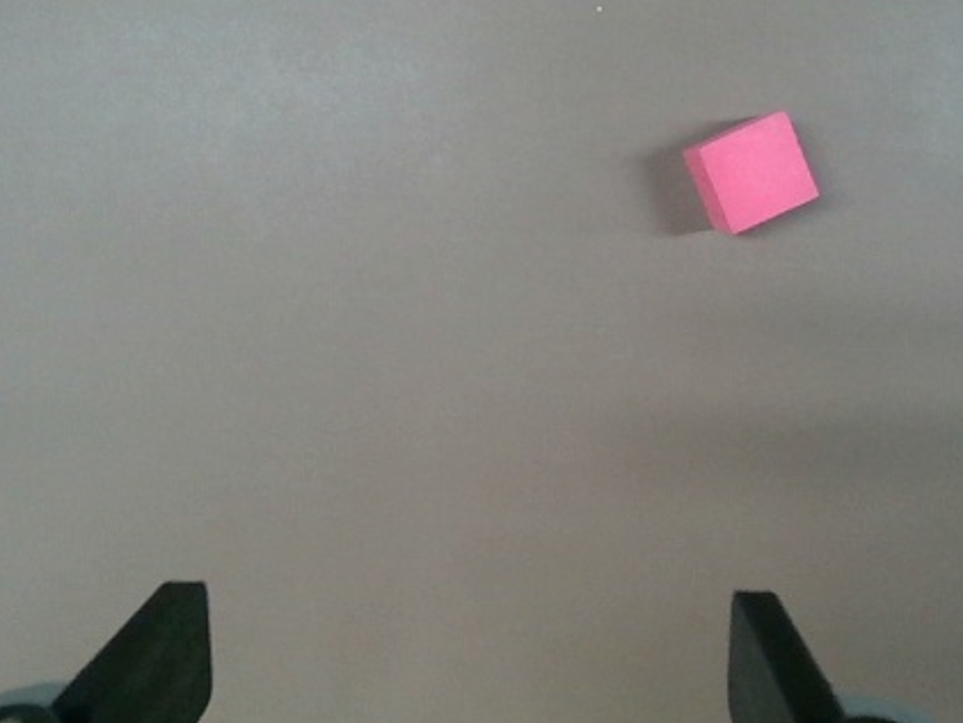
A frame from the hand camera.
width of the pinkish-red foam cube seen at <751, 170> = 66mm.
